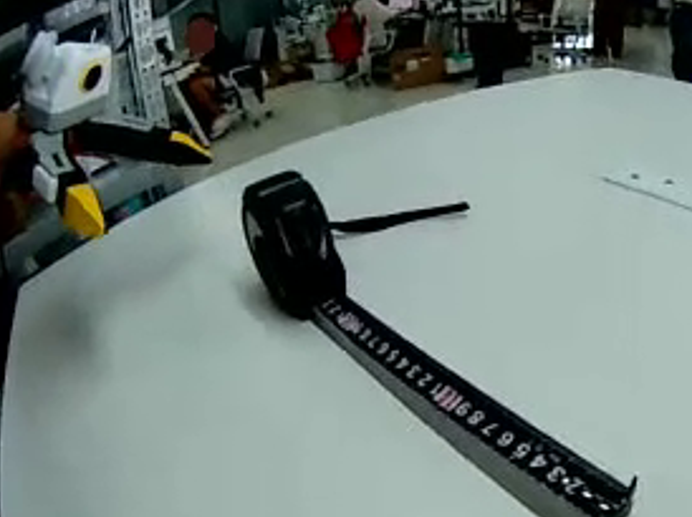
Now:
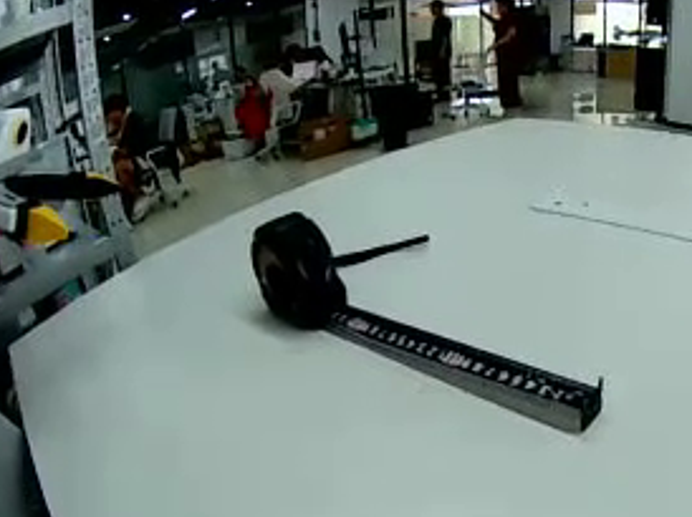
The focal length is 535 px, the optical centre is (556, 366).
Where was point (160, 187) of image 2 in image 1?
[242, 106]
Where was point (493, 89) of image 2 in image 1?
[592, 37]
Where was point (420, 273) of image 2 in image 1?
[448, 249]
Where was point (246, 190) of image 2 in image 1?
[331, 114]
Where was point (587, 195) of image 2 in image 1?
[671, 170]
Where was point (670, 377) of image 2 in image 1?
out of view
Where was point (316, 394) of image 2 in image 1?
[280, 414]
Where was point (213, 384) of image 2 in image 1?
[180, 376]
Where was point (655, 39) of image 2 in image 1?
out of view
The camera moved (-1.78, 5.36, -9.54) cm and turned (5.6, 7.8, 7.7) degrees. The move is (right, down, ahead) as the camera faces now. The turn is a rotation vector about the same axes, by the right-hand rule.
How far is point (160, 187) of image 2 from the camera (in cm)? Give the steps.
Same point in image 1: (242, 106)
Lens distortion: too large to triangulate
Depth by eye ≈ 341.4 cm
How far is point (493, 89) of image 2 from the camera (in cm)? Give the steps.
Same point in image 1: (592, 37)
Lens distortion: too large to triangulate
Depth by eye ≈ 537.8 cm
